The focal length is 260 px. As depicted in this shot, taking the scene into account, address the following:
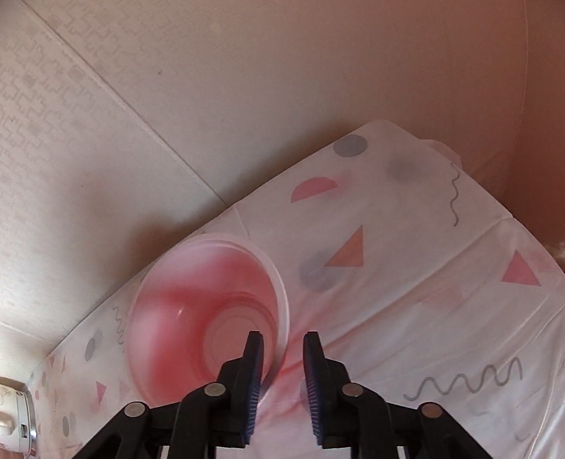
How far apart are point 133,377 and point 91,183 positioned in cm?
19.1

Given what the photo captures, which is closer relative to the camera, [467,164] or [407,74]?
[407,74]

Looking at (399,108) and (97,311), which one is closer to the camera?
(97,311)

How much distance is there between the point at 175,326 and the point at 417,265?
0.164m

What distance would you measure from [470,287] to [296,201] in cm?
14.3

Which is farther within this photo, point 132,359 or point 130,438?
point 132,359

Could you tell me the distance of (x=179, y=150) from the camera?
239 millimetres

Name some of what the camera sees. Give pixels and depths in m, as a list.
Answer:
- translucent red bowl (202,312): 0.176 m

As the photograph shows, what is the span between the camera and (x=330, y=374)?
8.2 centimetres

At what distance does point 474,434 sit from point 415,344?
66 mm

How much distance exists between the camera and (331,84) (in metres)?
0.253

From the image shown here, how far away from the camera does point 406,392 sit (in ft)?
0.351

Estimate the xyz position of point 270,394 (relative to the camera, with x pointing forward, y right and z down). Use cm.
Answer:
(13.8, -0.7, 10.0)

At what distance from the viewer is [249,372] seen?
3.32 inches

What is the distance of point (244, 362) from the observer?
90 millimetres

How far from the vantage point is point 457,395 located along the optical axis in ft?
0.304

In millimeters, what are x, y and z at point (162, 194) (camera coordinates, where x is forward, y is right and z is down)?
(261, -128, -41)

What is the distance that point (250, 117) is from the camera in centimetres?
24.8
